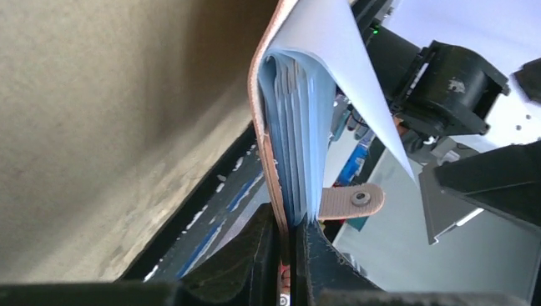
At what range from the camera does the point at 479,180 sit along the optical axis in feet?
0.626

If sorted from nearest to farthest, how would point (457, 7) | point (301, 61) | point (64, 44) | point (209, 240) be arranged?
1. point (64, 44)
2. point (301, 61)
3. point (209, 240)
4. point (457, 7)

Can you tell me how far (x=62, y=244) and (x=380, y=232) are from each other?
3564 mm

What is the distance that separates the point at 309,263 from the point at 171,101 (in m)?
0.070

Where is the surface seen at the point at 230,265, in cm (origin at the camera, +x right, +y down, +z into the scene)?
(-0.9, 2.6, 8.4)

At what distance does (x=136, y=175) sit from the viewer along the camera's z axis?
0.130 meters

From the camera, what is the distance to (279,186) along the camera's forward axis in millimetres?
112

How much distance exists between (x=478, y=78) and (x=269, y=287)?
32.4 centimetres

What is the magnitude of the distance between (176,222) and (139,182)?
0.096m

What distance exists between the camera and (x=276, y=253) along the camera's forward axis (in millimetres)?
116

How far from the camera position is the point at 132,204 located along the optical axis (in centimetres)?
14.2

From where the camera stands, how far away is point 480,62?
32.9cm

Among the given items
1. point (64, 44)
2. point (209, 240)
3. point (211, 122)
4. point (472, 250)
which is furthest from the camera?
point (472, 250)

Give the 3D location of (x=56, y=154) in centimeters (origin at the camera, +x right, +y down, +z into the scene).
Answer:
(-4.9, 0.0, 8.8)

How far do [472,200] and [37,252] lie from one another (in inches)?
7.57

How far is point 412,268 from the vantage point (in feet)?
10.873

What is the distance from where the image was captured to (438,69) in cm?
33.7

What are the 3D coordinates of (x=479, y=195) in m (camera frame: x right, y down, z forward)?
(0.115, 0.023, 0.187)

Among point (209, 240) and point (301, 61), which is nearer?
point (301, 61)

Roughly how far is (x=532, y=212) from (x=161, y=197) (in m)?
0.189

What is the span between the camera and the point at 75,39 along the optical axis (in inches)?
2.86

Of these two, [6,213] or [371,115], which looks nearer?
[6,213]

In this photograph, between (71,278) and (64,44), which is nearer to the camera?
(64,44)
